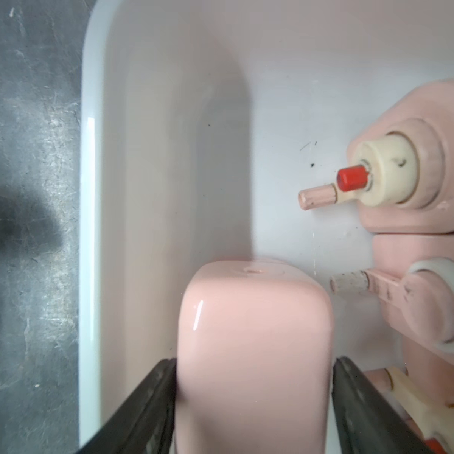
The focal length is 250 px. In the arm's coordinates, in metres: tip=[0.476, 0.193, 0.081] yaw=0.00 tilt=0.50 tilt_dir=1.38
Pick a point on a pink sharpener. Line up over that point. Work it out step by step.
Pink sharpener: pixel (253, 314)
Spot straight below the gripper: (256, 370)
Error right in the image ≈ -0.003 m
Error up in the image ≈ 0.024 m
Image right, in the arm's axes = (cos(yaw), sin(yaw)) = (cos(0.00), sin(0.00)) = (1.000, 0.000)
Image up, in the arm's axes = (-sin(yaw), cos(yaw)) = (0.000, 1.000)
Move = error right × image right + error up × image up = -0.003 × (1.000, 0.000) + 0.024 × (0.000, 1.000) = (-0.003, 0.024) m
Target = tip + move = (0.476, 0.193) + (-0.003, 0.024) = (0.473, 0.217) m
Distance to move = √((-0.003)² + 0.024²) = 0.024 m
Lined up before the move (within 0.02 m)? 0.024 ≥ 0.02, so no
